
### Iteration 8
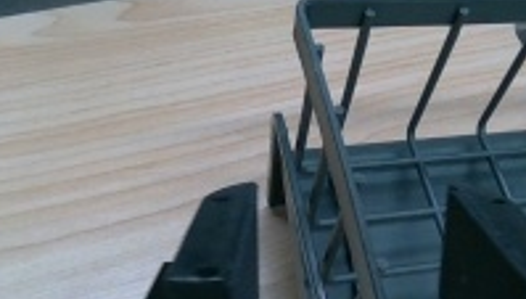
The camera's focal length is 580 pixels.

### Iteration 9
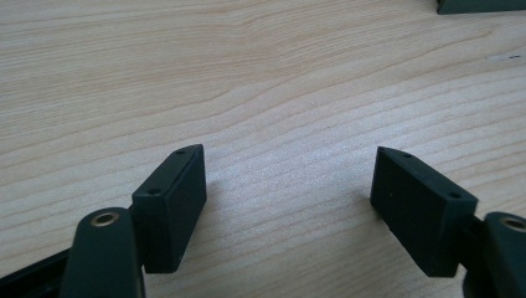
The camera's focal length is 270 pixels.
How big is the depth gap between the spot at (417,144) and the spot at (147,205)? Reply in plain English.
About 6.0 cm further away.

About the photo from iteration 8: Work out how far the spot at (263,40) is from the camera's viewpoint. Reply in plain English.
Around 29.1 cm.

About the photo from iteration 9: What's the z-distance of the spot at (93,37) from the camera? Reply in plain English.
The camera is 15.6 cm from the spot at (93,37).

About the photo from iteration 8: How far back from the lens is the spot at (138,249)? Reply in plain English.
Somewhere near 21.9 cm.

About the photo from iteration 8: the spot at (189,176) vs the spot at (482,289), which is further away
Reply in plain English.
It's the spot at (189,176).

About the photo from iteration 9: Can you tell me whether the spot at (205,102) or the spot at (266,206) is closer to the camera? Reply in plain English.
Closer: the spot at (266,206)

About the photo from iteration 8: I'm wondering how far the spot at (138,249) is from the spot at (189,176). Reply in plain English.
Straight line: 3.9 cm.

